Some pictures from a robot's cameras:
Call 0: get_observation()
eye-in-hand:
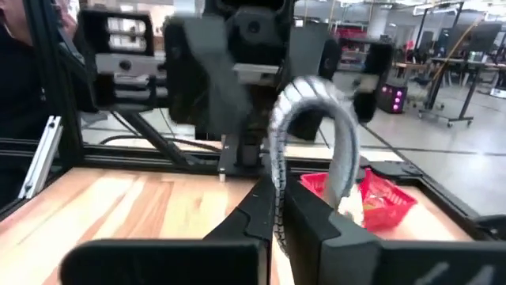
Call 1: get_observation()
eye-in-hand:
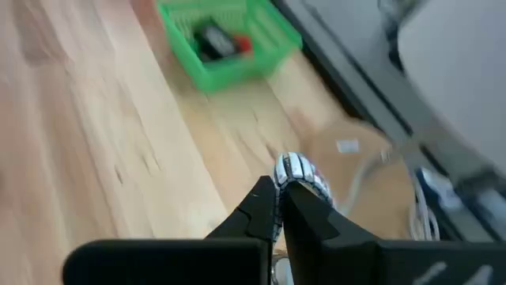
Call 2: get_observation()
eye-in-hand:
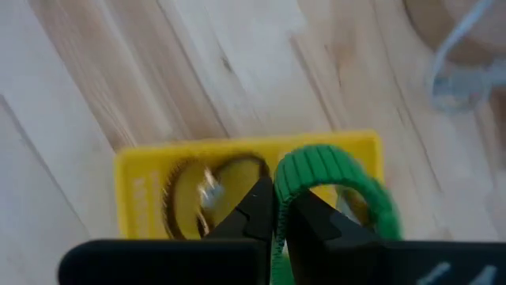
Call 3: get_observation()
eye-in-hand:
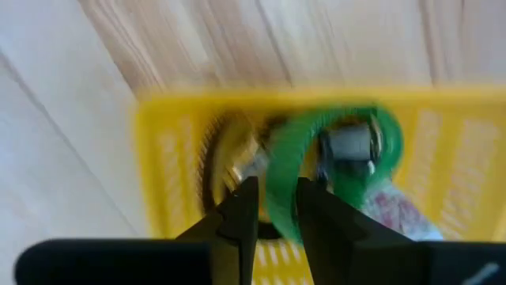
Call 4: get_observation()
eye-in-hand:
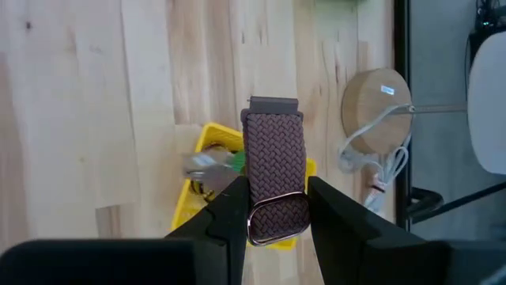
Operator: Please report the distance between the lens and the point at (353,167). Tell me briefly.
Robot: 42 cm.
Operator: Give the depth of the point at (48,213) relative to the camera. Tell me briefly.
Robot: About 24 cm.
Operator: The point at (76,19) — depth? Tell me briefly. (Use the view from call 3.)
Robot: I'd say 12 cm.
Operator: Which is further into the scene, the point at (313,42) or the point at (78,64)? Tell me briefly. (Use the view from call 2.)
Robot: The point at (313,42) is more distant.
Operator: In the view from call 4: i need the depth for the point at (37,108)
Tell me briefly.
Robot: Approximately 24 cm.
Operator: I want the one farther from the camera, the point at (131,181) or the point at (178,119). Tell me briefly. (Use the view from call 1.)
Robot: I'd go with the point at (178,119).
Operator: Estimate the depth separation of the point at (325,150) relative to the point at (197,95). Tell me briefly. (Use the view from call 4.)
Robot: The point at (325,150) is farther by 10 cm.
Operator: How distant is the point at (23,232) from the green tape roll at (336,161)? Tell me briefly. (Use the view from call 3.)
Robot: About 18 cm.
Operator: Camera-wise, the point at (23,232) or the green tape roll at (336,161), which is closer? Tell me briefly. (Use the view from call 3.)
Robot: That would be the green tape roll at (336,161).
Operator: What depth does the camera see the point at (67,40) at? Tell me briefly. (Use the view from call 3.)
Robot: Looks like 12 cm.
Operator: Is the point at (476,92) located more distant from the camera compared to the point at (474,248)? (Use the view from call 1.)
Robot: Yes.
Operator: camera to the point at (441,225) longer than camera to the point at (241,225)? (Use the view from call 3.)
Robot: Yes.
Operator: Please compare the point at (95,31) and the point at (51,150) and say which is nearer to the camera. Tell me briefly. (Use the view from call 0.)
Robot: The point at (95,31) is in front.
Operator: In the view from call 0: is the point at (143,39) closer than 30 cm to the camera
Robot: Yes.
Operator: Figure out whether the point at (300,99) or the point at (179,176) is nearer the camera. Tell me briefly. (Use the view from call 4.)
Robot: The point at (179,176) is closest.
